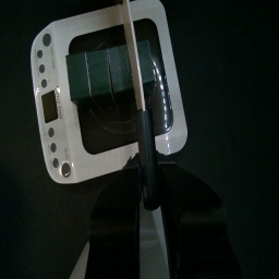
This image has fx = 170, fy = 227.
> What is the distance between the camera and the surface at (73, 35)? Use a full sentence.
The surface at (73, 35) is at a depth of 20.3 cm.
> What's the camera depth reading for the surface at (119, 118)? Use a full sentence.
From the lens, the surface at (119, 118) is about 20.0 cm away.
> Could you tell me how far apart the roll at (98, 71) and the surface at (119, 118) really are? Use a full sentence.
The 3D distance between the roll at (98, 71) and the surface at (119, 118) comes to 5.0 cm.
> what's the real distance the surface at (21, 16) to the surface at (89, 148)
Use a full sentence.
The segment joining the surface at (21, 16) and the surface at (89, 148) has a length of 16.1 cm.
